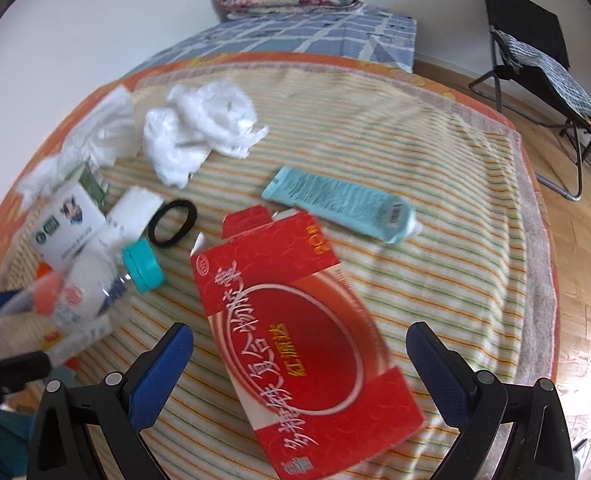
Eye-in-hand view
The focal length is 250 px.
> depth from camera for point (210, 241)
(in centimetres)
Point (210, 241) sits about 16.6 centimetres away.
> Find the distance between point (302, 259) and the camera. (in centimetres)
Somewhere near 13.1 centimetres.
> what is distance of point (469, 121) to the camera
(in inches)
Roughly 8.9 inches from the viewpoint.
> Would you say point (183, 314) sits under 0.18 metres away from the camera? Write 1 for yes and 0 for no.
1
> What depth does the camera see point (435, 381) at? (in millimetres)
Looks like 72 millimetres.
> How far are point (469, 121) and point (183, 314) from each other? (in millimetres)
It's about 347 millimetres.
